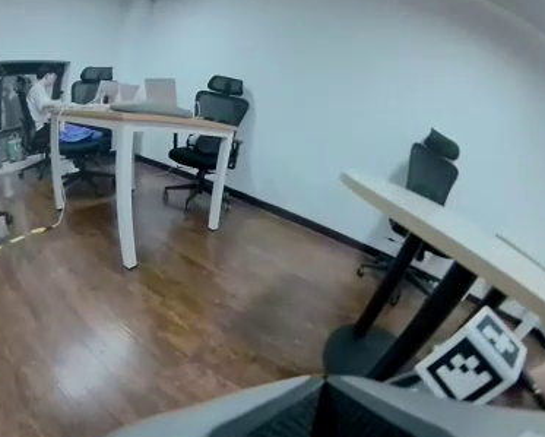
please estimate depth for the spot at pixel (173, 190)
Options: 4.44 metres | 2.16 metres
2.16 metres
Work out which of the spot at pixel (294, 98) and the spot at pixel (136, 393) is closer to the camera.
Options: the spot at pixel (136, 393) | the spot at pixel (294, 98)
the spot at pixel (136, 393)
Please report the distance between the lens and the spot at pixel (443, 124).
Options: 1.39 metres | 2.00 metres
1.39 metres
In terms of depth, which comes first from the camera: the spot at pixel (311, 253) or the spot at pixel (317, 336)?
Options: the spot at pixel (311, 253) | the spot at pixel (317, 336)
the spot at pixel (317, 336)
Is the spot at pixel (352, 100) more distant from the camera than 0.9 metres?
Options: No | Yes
Yes
